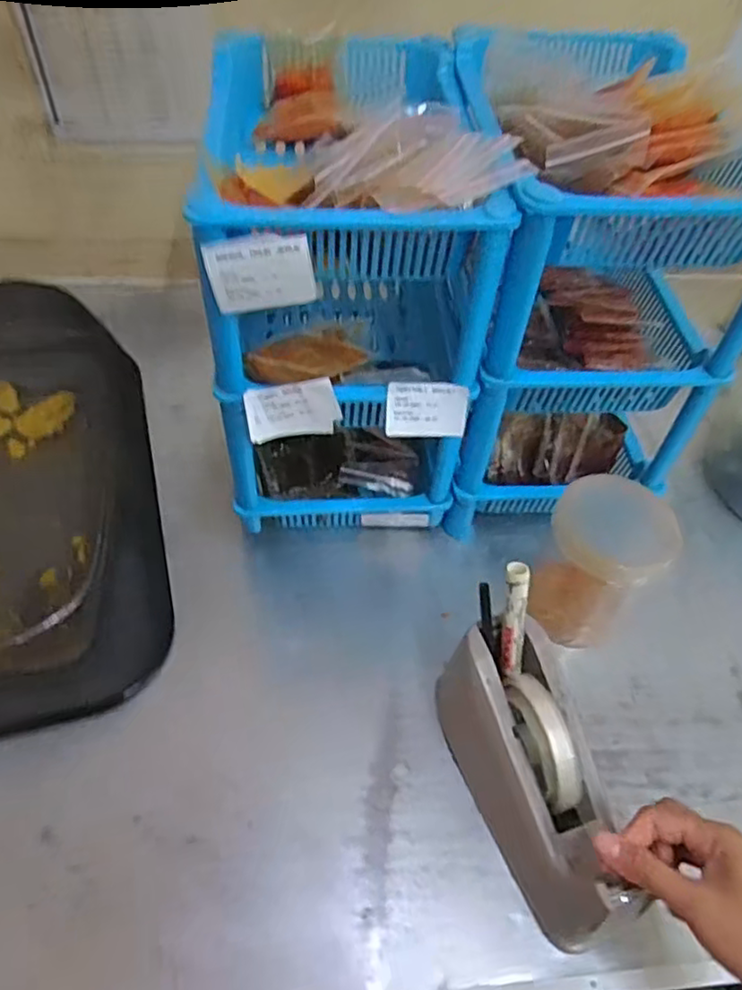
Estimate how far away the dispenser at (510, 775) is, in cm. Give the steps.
Edge pixels: (471, 627), (594, 943)
Real span ≈ 23.4 cm
Span in the image = sqrt((594 - 471)^2 + (943 - 627)^2) = 339 px
Focal length ≈ 660 px
Distance = focal length * real span / span in the image = 660 * 23.4 / 339 = 45.6 cm
